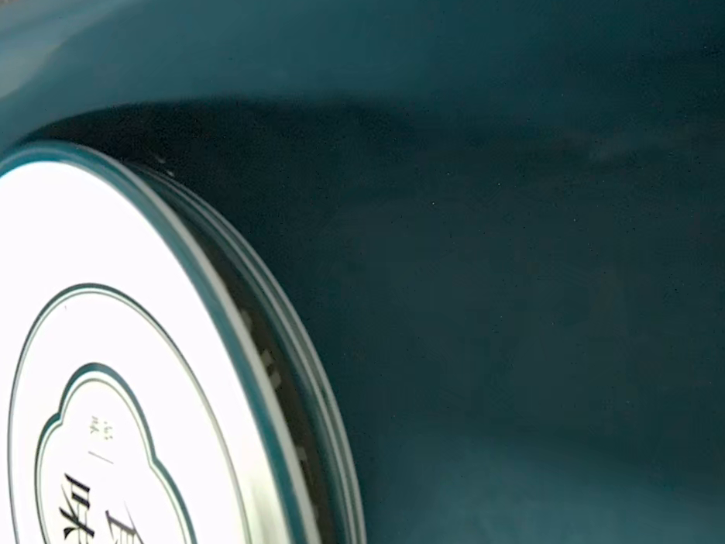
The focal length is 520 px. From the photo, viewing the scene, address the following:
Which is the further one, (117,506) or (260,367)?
(117,506)

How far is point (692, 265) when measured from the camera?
117mm

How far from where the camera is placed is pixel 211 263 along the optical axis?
3.77 inches

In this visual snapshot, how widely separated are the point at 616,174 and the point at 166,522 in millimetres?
125

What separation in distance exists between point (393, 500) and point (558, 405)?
1.86 inches

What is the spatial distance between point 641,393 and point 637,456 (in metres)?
0.013

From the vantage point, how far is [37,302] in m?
0.137

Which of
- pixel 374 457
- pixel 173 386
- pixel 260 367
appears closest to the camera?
pixel 260 367

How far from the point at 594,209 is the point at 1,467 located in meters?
0.192

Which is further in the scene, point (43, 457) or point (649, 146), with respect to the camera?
point (43, 457)

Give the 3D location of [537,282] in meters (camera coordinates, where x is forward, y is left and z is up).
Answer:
(0.126, -0.038, -0.003)

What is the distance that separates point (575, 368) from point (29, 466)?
0.164 meters

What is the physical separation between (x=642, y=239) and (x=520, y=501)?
61 mm

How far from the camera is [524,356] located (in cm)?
12.7

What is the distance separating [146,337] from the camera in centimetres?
11.5

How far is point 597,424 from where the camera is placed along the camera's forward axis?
0.399 feet

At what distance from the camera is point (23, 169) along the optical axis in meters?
0.125

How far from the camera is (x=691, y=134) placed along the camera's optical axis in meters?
0.117

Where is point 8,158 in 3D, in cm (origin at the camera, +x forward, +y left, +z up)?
(13.5, 9.9, 3.0)

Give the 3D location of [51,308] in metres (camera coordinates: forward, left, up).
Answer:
(0.135, 0.088, -0.009)

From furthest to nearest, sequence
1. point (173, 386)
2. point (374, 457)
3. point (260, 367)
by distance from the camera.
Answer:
point (374, 457)
point (173, 386)
point (260, 367)

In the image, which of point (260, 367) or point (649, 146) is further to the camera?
point (649, 146)

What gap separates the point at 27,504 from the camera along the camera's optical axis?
0.154 m
